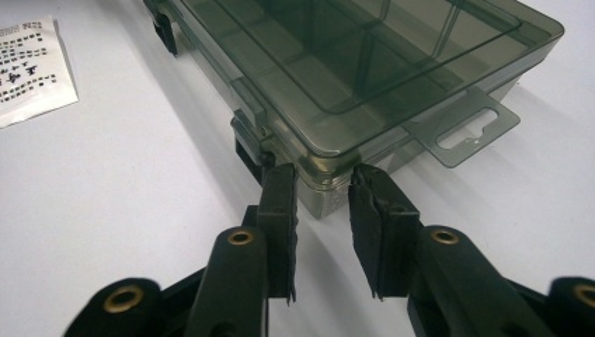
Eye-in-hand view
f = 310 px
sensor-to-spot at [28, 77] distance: 17.9 centimeters
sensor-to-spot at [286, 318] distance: 11.3 centimeters
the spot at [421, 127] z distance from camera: 11.0 centimeters
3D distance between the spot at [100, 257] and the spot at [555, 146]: 22.1 centimeters
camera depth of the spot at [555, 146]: 15.6 centimeters
